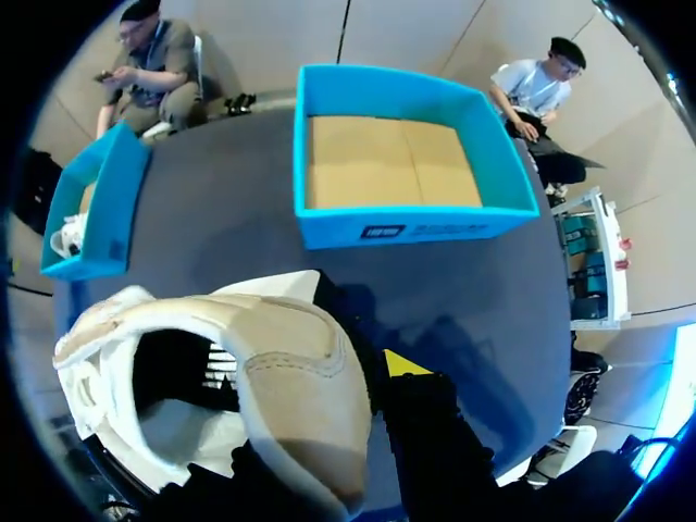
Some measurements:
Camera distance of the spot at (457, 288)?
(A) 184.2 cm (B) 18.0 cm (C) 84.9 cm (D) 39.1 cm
D
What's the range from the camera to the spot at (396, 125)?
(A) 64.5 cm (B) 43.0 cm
B
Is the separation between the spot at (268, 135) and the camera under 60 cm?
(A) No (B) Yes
B
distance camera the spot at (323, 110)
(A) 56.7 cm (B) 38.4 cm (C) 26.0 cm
B
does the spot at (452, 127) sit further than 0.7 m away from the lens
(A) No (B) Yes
A
